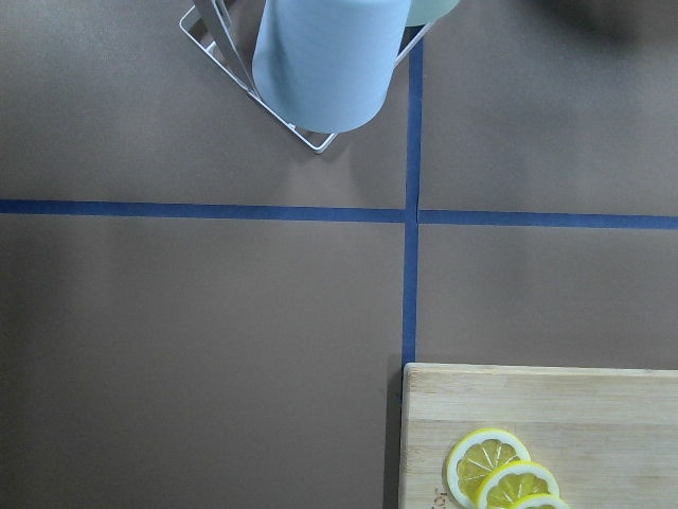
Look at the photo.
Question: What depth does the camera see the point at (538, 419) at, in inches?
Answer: 13.6

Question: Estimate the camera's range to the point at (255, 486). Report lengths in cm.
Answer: 35.6

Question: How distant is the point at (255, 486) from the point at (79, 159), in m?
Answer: 0.266

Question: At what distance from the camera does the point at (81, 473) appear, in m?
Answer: 0.354

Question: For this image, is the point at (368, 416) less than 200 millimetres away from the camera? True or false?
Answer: False

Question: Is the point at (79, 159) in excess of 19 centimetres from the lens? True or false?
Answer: True

